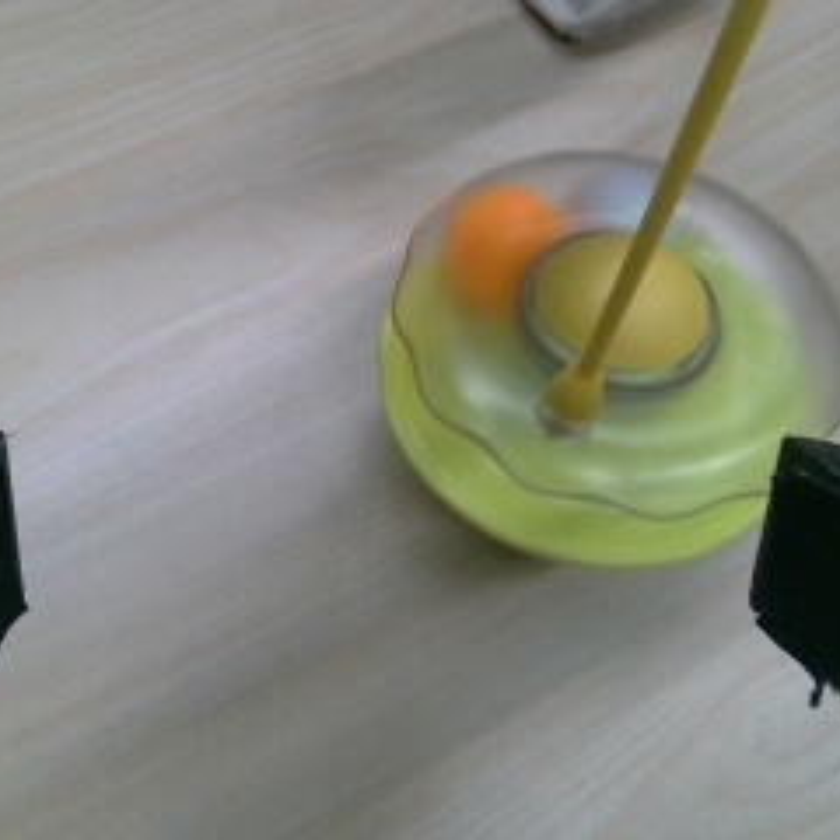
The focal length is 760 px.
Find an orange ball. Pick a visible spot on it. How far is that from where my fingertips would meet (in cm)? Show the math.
Where the fingertips would meet: at (379, 470), depth ≈ 11.4 cm
Orange ball: at (509, 222), depth ≈ 15.3 cm
Forward = object depth - fingertip depth = 15.3 - 11.4 = 3.9 cm
Right of the fingertips ≈ 3.0 cm
Down from the fingertips ≈ -4.7 cm
Straight-line distance = sqrt(forward^2 + right^2 + down^2) = sqrt(3.9^2 + 3.0^2 + (-4.7)^2) = 6.8 cm
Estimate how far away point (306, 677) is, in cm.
17.3
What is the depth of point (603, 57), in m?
0.24
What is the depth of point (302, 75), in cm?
23.8
